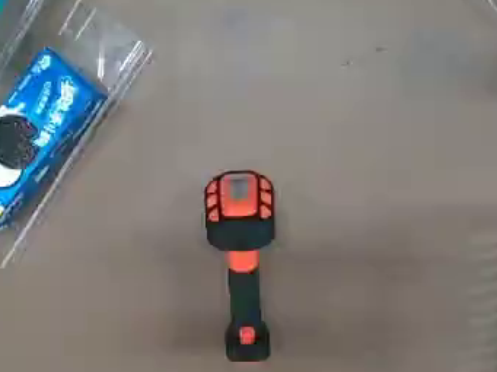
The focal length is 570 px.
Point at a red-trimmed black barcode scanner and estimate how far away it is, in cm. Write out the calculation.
Pixel: (239, 196)
Endpoints: (240, 171), (240, 361)
Size in pixels = 361 - 171 = 190 px
True size ≈ 19.8 cm
Depth = focal length * true size / size in pixels = 570 * 19.8 / 190 = 59.4 cm
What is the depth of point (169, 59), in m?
0.589
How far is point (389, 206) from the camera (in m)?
0.622
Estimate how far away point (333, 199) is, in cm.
62.1
